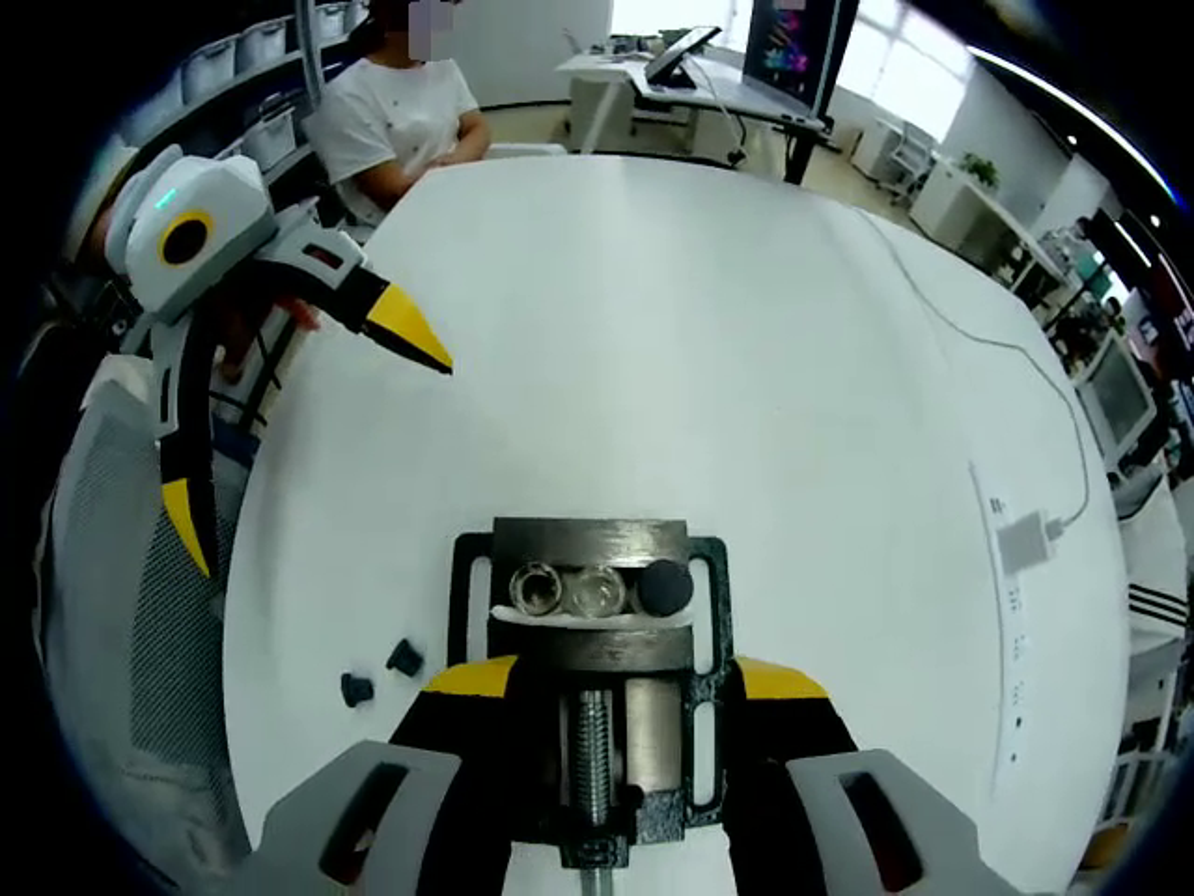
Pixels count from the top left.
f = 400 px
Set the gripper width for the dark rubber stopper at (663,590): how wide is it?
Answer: The span of the dark rubber stopper at (663,590) from edge to edge is 1.8 centimeters.
